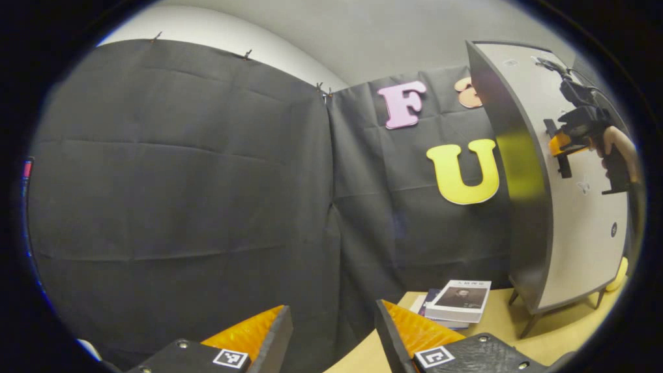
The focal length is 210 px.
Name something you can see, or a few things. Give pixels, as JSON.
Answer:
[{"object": "cabinet", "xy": [574, 228]}]

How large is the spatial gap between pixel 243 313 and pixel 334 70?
2.96 metres

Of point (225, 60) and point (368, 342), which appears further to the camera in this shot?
point (225, 60)

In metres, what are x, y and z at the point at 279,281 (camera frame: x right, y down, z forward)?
(-0.209, 0.430, 0.741)

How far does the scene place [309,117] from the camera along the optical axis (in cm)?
113.4

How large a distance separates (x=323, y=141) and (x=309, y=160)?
198 mm

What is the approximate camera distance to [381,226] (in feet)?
3.36

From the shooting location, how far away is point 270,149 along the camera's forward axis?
2.883 feet

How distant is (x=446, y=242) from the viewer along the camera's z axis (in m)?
0.85

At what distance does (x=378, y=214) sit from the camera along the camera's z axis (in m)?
1.04

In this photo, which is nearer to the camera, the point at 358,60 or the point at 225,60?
the point at 225,60

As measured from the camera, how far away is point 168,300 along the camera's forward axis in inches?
15.87

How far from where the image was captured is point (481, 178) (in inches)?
31.72

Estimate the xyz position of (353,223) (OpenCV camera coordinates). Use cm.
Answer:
(11.9, 22.1, 108.7)

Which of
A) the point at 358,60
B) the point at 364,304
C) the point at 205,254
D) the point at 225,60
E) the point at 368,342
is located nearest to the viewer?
the point at 368,342

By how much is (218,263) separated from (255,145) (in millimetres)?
546

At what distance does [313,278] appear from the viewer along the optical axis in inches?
34.25

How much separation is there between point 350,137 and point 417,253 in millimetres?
802
